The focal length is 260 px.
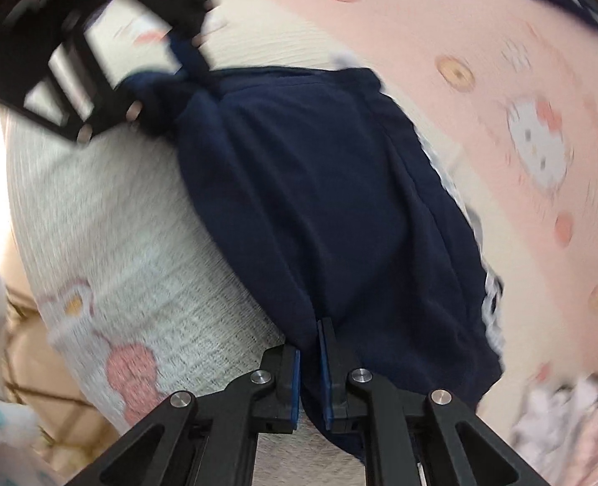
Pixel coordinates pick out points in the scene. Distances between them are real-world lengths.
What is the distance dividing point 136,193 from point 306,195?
10.0cm

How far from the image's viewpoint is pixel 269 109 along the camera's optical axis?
134mm

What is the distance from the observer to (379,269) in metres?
0.128

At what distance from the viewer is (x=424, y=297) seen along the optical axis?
0.123 metres

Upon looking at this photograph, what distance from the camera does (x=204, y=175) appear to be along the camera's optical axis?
116 millimetres

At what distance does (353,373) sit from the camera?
0.073m

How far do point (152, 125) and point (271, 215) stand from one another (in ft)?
0.317

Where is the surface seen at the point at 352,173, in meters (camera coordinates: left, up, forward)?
(-0.030, 0.039, 0.139)

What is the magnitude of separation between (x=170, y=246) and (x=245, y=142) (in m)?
0.068

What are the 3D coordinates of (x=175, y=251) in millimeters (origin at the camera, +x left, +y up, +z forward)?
(67, -4, 128)

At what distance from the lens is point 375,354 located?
115 mm

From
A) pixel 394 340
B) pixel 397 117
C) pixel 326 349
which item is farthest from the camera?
pixel 397 117

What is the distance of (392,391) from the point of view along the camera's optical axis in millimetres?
64

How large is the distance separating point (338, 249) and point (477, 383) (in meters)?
0.130

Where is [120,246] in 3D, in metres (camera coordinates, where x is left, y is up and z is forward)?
(0.100, -0.001, 0.119)

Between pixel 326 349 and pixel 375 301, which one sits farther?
pixel 375 301

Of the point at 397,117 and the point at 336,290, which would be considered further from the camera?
the point at 397,117

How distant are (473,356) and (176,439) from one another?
0.157m

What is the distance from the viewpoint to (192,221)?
135 mm

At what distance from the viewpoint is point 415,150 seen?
0.160 metres

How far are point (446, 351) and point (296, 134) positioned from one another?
14.8cm

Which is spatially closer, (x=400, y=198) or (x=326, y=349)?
(x=326, y=349)

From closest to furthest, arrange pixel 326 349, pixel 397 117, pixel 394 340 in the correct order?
pixel 326 349
pixel 394 340
pixel 397 117
